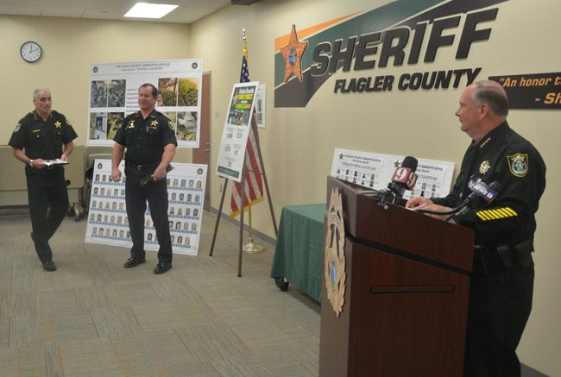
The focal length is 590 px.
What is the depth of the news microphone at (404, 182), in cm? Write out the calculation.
Edges: (414, 157), (393, 202)
Physical span across the view ≈ 16.9 cm
Apparent span = √((414 - 393)² + (202 - 157)²) = 50 px
Depth = focal length · physical span / apparent span = 590 · 16.9 / 50 = 199.4 cm
